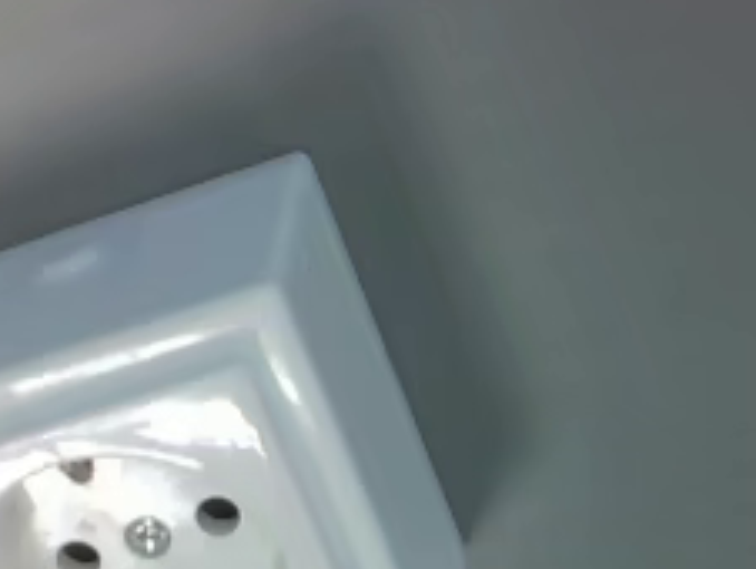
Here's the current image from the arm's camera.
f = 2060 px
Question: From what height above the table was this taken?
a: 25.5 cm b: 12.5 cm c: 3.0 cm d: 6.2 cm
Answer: a

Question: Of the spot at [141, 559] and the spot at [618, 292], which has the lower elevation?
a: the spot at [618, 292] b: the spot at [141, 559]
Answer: a

